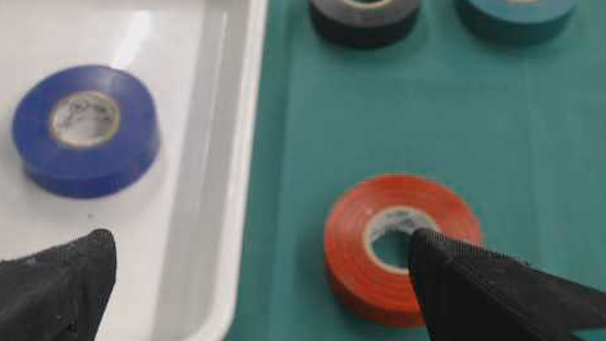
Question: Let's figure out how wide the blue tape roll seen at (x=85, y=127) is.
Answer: about 7.0 centimetres

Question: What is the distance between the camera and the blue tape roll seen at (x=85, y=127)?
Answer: about 43.5 centimetres

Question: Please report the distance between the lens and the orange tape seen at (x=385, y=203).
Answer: about 39.2 centimetres

